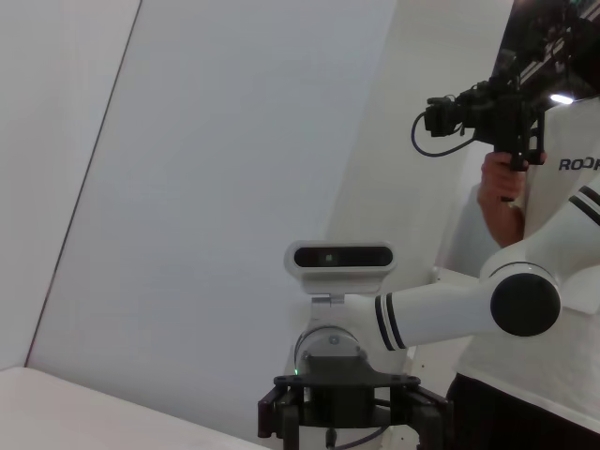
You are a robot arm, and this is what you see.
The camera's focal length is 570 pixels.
Tell me the distance between the camera and the spot at pixel <40, 339>.
The depth is 87.0 centimeters.
Measure the spot at pixel <40, 339> to the spot at pixel <58, 238>, straight line.
Best guess: 15.6 centimeters.
Is the spot at pixel <204, 417> at less than 40 centimeters from the camera? Yes or no?
no
please estimate depth for the spot at pixel <399, 54>
Its depth is about 190.6 centimeters.
Estimate depth: the spot at pixel <298, 127>.
It's 91.4 centimeters away.
Determine whether the spot at pixel <58, 238> is located at a distance greater than 64 centimeters from the camera. Yes or no?
yes
Is the spot at pixel <175, 328> out past 40 centimeters from the camera? Yes or no?
yes
From the camera's point of view, is the spot at pixel <550, 427> more than 50 centimeters away? Yes or no?
yes
